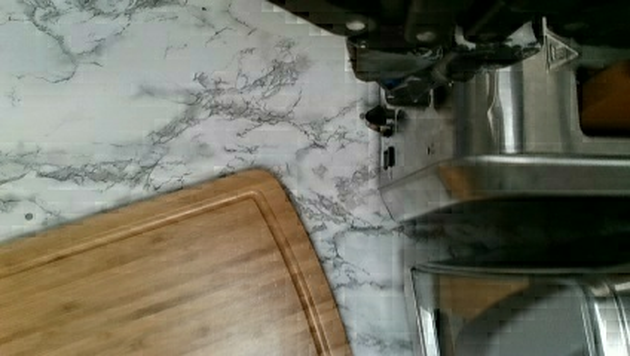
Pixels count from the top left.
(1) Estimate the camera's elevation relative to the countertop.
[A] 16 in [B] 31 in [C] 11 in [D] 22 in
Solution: A
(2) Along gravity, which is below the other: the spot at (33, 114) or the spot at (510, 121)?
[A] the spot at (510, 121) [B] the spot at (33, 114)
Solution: B
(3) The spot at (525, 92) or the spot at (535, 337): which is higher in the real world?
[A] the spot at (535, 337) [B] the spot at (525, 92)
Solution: A
